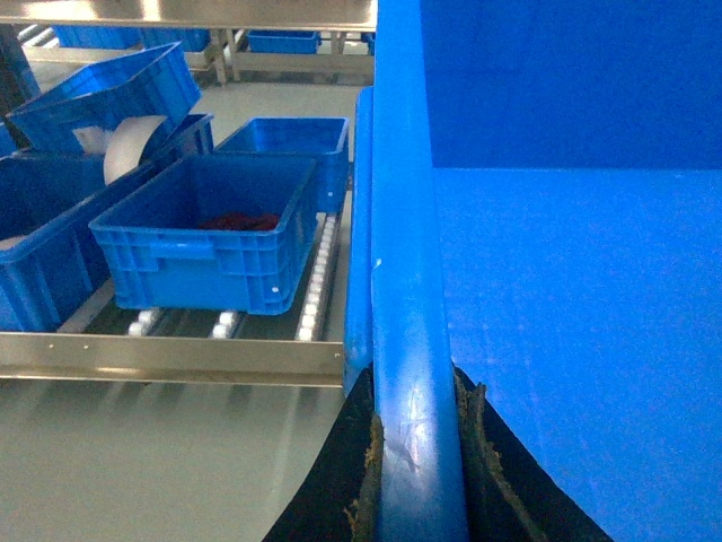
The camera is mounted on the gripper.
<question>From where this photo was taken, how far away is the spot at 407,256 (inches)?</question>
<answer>3.8 inches from the camera.</answer>
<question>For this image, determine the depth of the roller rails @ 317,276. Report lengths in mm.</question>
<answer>Roughly 1012 millimeters.</answer>
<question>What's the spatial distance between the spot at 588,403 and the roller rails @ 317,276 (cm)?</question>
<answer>The distance is about 81.4 centimeters.</answer>
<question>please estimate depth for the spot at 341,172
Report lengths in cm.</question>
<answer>Approximately 110.4 centimeters.</answer>
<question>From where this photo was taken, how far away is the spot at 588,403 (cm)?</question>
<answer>I'd say 23.6 centimeters.</answer>
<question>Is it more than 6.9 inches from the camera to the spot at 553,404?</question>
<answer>yep</answer>
